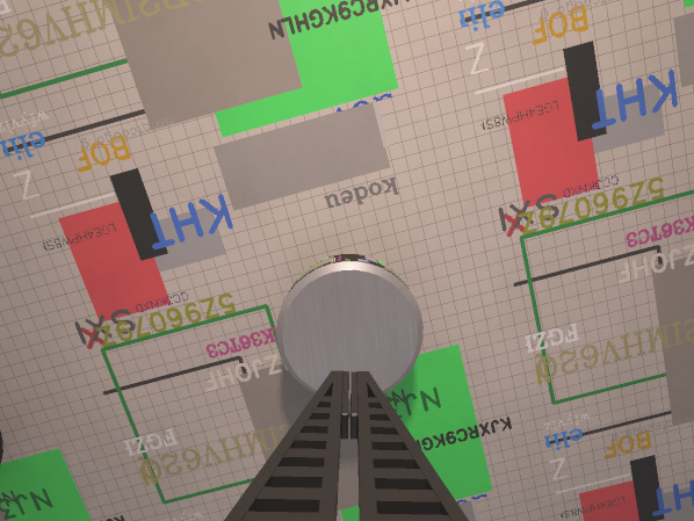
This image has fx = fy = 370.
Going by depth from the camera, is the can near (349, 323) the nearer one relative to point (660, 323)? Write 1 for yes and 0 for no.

1

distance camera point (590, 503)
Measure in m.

0.274 metres

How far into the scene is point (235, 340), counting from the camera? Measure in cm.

24.9 centimetres

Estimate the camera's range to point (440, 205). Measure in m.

0.234 metres

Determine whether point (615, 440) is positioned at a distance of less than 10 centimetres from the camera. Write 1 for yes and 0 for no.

0

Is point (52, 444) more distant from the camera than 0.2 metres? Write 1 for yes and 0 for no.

1

